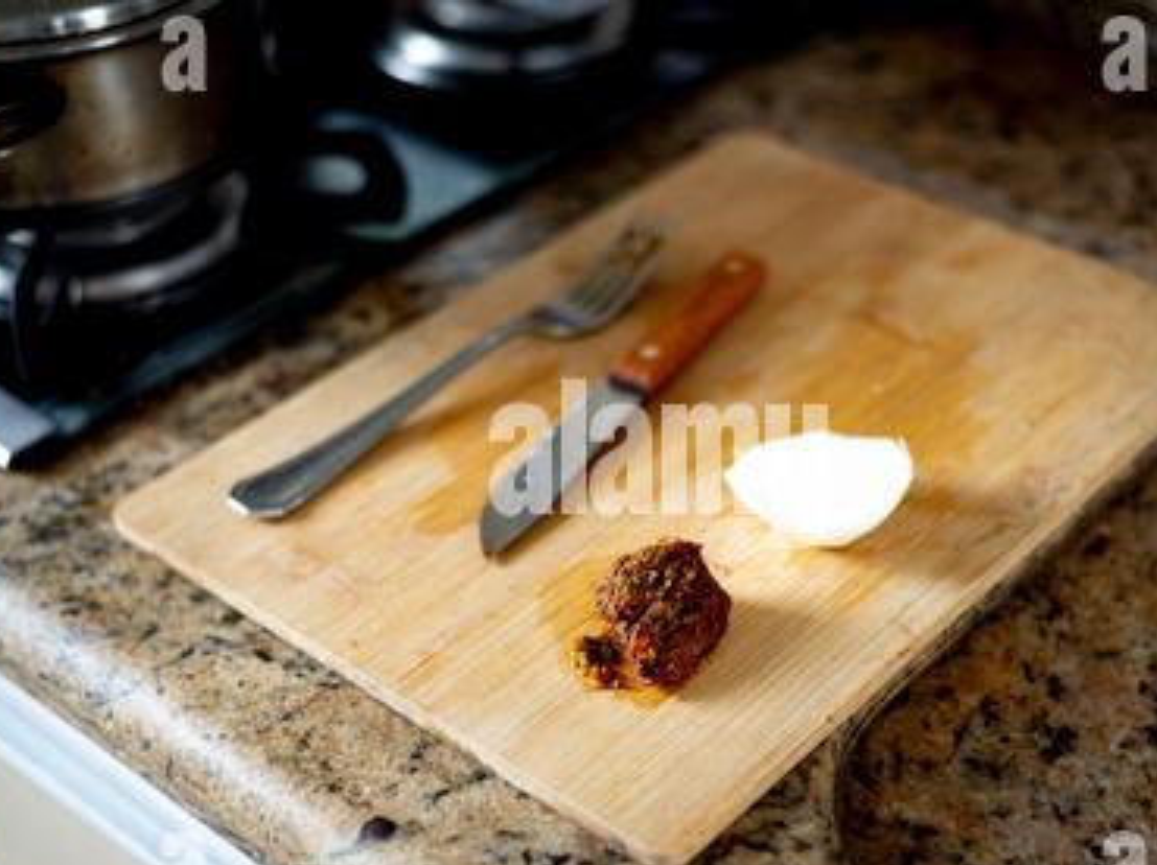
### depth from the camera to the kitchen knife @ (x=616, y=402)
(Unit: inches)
35.8 in

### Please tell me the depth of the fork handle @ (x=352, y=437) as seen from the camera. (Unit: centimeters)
89.2 cm

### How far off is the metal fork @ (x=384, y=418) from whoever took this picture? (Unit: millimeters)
899 mm

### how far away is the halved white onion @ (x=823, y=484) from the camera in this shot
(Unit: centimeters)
85.6 cm

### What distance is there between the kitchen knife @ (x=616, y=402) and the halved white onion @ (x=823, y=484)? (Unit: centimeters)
8.9 cm

